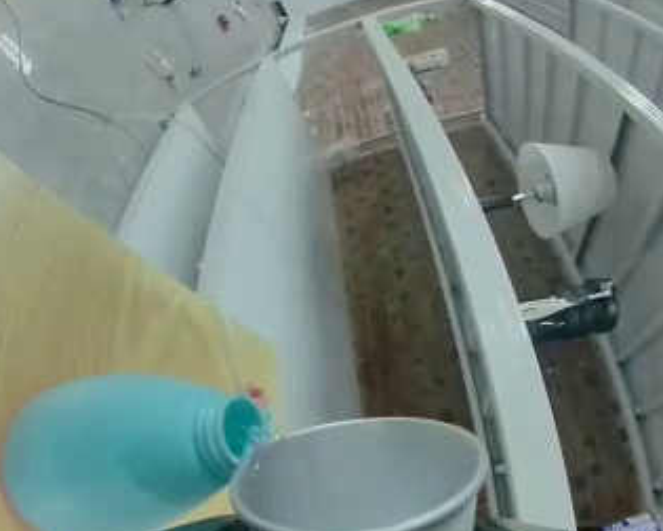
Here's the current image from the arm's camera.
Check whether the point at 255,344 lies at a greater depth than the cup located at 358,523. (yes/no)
yes

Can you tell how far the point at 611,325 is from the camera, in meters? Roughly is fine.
Roughly 0.38m from the viewpoint.

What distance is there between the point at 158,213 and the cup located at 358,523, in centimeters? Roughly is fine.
They're about 116cm apart.

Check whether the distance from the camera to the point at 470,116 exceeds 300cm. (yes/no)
no

